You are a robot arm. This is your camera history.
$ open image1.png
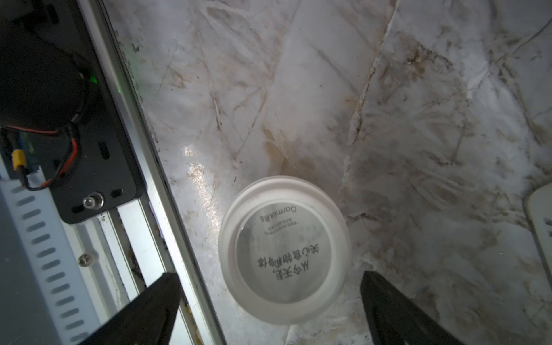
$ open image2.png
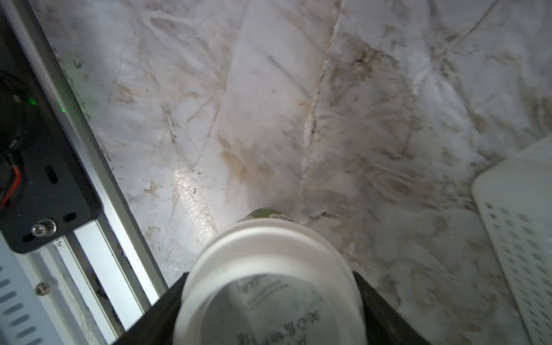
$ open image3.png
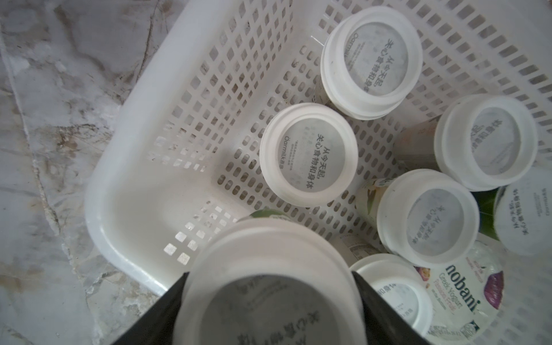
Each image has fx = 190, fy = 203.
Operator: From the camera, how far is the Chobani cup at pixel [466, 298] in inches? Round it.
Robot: About 7 inches.
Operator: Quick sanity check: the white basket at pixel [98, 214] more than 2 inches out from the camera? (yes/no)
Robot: Yes.
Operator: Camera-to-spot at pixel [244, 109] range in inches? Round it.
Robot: About 8 inches.
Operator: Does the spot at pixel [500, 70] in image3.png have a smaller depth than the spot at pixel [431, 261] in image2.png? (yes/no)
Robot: Yes.
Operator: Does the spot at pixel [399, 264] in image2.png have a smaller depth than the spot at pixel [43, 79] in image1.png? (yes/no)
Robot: No.
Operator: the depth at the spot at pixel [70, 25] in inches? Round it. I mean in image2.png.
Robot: About 6 inches.
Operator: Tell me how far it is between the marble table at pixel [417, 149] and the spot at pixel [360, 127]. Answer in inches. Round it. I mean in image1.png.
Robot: About 2 inches.
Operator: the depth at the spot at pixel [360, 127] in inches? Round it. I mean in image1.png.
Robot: About 7 inches.
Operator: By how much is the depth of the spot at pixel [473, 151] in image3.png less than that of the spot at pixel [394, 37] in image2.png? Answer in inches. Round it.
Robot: 1 inch.
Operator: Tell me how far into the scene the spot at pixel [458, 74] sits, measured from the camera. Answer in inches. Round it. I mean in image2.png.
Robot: About 7 inches.
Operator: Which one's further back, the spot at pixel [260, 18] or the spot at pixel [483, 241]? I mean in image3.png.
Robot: The spot at pixel [483, 241].
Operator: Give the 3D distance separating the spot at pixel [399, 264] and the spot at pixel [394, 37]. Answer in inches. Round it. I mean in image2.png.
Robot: About 8 inches.
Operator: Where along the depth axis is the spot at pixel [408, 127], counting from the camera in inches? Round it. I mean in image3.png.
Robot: About 9 inches.
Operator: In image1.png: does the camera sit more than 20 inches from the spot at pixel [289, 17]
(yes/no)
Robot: No.
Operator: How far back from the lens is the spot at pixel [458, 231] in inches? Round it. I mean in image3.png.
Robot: About 6 inches.
